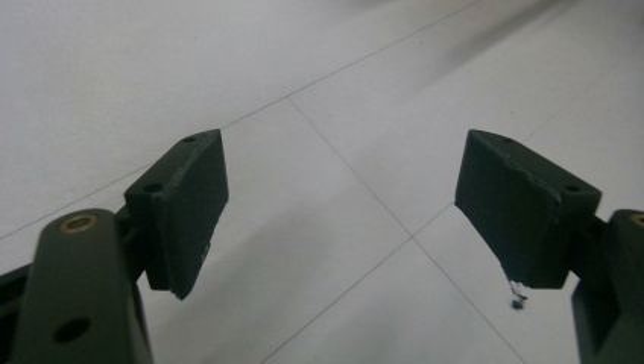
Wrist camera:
Seen from the camera, the surface at column 423, row 28 lies at a depth of 21 cm.
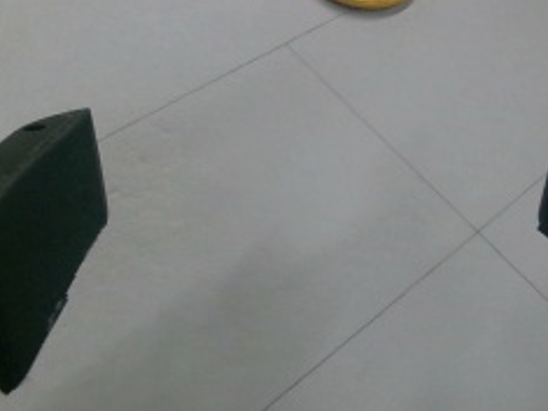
Seen from the camera, the surface at column 287, row 85 lies at a depth of 17 cm.
